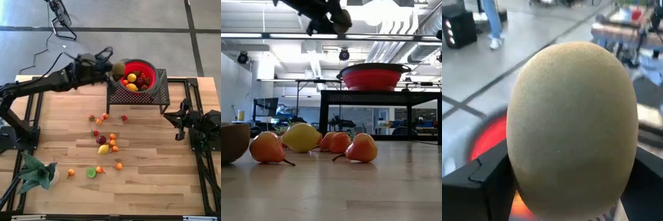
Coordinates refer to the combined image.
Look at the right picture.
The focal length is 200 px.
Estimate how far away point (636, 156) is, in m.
0.078
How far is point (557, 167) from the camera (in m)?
0.067
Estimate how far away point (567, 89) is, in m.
0.065
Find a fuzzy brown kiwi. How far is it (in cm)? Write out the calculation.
Pixel: (573, 123)
Edge pixels: (506, 131), (638, 131)
Span in the image = 638 − 506 = 132 px
Actual span ≈ 4.6 cm
Depth = focal length × actual span / span in the image = 200 × 4.6 / 132 = 7.0 cm
